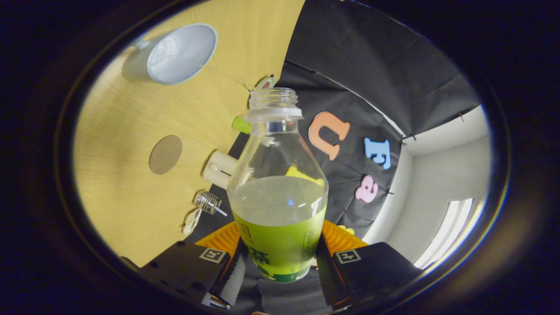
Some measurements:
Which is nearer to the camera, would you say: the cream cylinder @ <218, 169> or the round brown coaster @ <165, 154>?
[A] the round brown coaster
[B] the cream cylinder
A

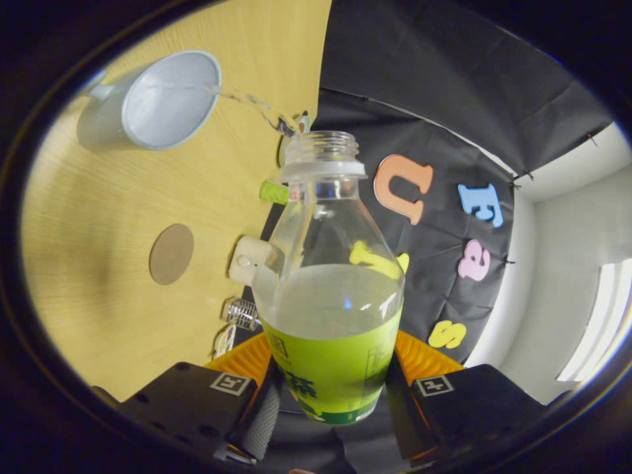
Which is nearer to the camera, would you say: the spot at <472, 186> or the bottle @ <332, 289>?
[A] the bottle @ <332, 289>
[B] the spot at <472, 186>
A

